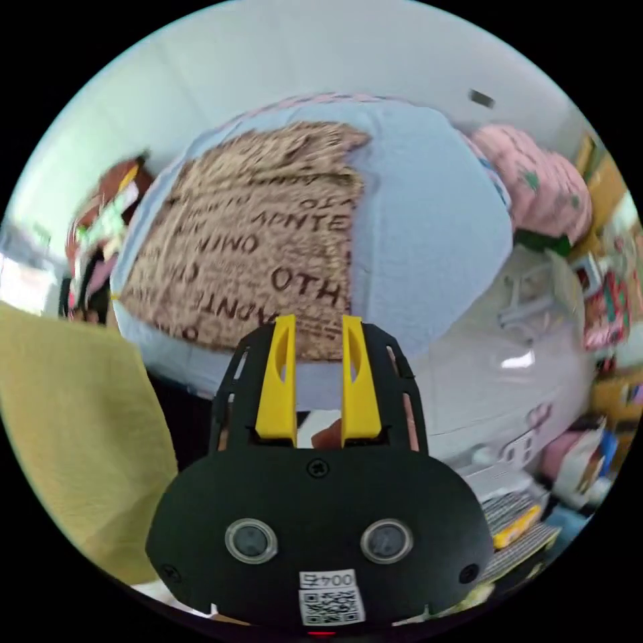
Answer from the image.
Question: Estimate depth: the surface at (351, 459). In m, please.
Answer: 0.047m

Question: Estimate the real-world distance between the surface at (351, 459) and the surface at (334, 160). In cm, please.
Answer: 40.1cm

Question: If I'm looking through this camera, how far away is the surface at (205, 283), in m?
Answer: 0.273m

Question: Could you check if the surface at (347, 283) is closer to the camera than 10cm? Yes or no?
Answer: no

